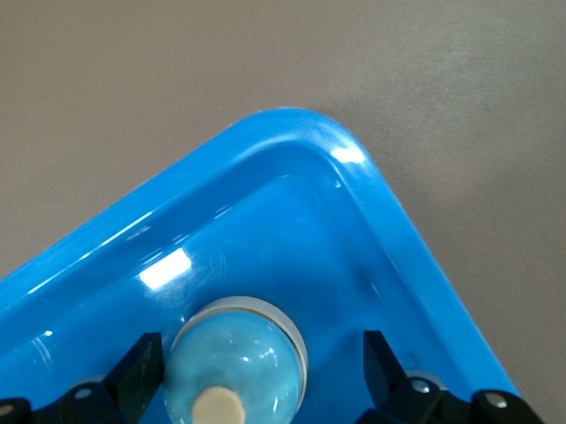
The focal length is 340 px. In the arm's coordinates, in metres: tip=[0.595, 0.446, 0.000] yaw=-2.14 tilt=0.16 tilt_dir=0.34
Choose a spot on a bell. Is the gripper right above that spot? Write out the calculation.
Bell: pixel (239, 362)
Where the gripper would land: (262, 337)
Offset right in the picture ≈ -0.003 m
Offset up in the picture ≈ 0.001 m
Picture right, in the arm's axes = (cos(yaw), sin(yaw)) = (cos(-2.14), sin(-2.14)) = (-0.539, -0.842)
Picture up, in the arm's axes = (-sin(yaw), cos(yaw)) = (0.842, -0.539)
Move = offset right · picture right + offset up · picture up = -0.003 · (-0.539, -0.842) + 0.001 · (0.842, -0.539) = (0.002, 0.002) m
Target = tip + move = (0.595, 0.446) + (0.002, 0.002) = (0.597, 0.448) m
Length of the move = √(0.002² + 0.002²) = 0.003 m
Lined up (within 0.02 m)? 0.003 < 0.02, so yes
